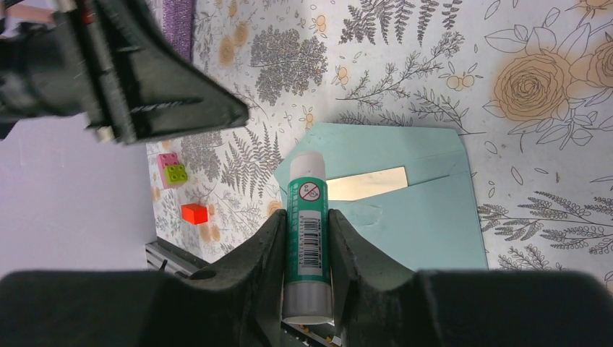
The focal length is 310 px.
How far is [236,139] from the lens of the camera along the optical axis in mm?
440

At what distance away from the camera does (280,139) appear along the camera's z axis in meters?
0.374

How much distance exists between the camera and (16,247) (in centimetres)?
63.1

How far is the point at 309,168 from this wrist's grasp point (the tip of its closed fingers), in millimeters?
23

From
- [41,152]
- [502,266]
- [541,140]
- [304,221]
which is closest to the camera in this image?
[304,221]

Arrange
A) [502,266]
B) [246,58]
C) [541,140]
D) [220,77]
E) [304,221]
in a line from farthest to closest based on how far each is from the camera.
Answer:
1. [220,77]
2. [246,58]
3. [502,266]
4. [541,140]
5. [304,221]

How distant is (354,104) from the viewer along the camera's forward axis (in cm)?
29.1

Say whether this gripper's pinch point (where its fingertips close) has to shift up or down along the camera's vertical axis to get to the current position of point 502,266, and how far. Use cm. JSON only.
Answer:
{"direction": "down", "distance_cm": 4.5}

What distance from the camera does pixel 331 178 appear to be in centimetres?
32.3

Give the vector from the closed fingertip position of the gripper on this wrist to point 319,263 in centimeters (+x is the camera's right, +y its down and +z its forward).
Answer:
(0.5, 1.5, -2.9)

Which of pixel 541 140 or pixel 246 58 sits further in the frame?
pixel 246 58

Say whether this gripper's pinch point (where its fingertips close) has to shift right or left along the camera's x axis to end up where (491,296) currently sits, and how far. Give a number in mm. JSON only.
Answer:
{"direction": "right", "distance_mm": 19}

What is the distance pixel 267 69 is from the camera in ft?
1.225

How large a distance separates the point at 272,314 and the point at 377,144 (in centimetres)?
21.0

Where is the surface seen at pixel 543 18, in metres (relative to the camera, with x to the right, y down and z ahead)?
(0.141, -0.096, 0.186)

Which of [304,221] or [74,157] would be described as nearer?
[304,221]

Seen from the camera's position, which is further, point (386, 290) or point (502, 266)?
point (502, 266)

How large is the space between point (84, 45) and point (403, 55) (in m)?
0.226

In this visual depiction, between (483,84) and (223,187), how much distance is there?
38.0 centimetres

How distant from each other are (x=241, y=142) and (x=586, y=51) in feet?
1.187

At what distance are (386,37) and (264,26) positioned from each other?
6.73 inches

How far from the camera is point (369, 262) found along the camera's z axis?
0.082 meters

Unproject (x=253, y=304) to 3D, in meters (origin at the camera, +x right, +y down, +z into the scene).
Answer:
(-0.012, 0.027, 0.065)

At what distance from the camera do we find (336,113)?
1.009ft

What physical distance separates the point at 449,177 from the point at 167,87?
0.219 m

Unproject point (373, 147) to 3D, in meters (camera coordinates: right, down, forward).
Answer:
(0.058, -0.026, 0.283)

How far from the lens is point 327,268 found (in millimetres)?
122
